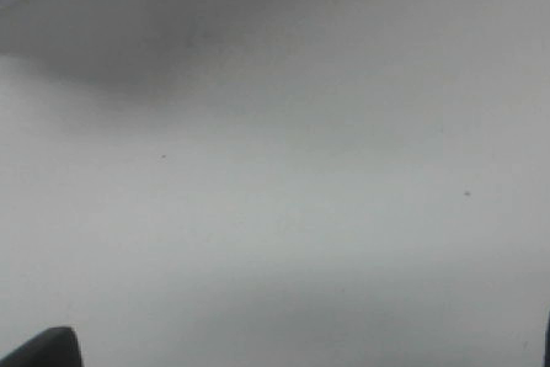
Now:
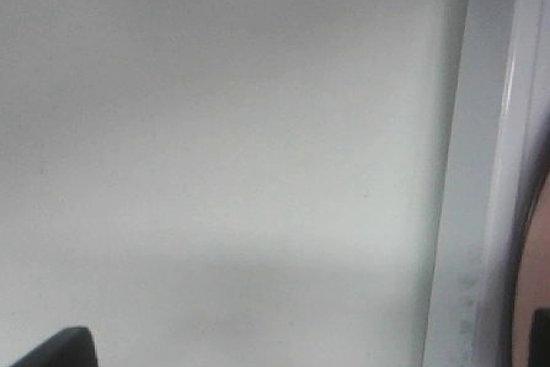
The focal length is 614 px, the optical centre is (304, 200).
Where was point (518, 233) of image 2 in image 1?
out of view
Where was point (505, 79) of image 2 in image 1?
out of view
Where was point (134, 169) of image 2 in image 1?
out of view
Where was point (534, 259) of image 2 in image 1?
out of view
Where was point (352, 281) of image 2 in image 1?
out of view
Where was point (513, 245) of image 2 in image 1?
out of view
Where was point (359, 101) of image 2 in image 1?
out of view
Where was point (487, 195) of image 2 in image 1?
out of view
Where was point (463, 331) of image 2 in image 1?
out of view
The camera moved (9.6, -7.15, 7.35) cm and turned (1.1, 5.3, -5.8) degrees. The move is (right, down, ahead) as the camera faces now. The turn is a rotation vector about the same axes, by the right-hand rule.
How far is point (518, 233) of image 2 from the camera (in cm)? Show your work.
Match in image 1: out of view, so can't triangulate
Depth: about 16.4 cm
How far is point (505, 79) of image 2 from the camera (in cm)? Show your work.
Match in image 1: out of view, so can't triangulate
Depth: about 16.9 cm
